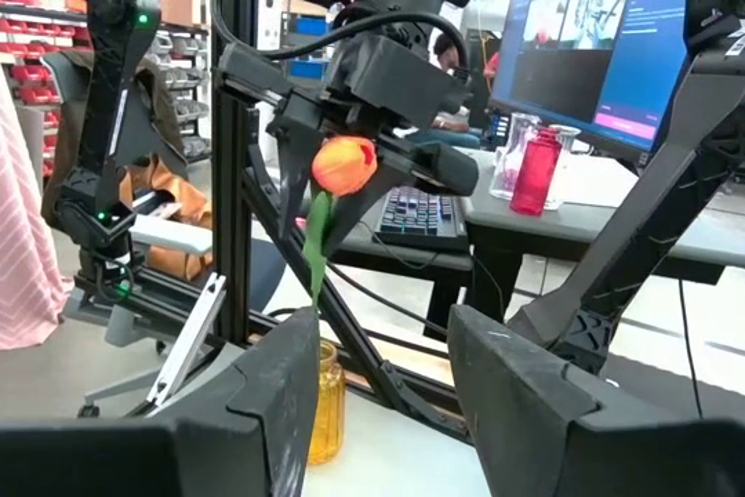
(1) Find the depth of the bud at <344, 163>. Answer in centimeters. A rough figure will do. Reply in plain English.
Solution: That's 28 cm.
(2) pointing at the bud at <344, 163>: required horizontal and vertical move
Answer in centimeters. A rough figure will do. Reply in plain English.
Solution: Shift it 1 cm left and 1 cm up.
(3) To get my fingers lined up with the yellow vase at <329, 401>, which way and how far do I move sideways in centimeters? A rough figure will do. Reply in plain English.
Solution: Best guess: 2 cm left.
(4) In order to align with the stem at <315, 256>, should the arm translate left or right? Reply in plain English.
Solution: Should be left.
(5) Camera-to-stem at <315, 256> range in centimeters? A rough figure will do. Reply in plain English.
Solution: The stem at <315, 256> sits about 31 cm away.
(6) Hand frame: the yellow vase at <329, 401>'s up/down offset from the tool axis in centimeters? A rough figure will do. Reply in plain English.
Solution: Target offset 22 cm down.
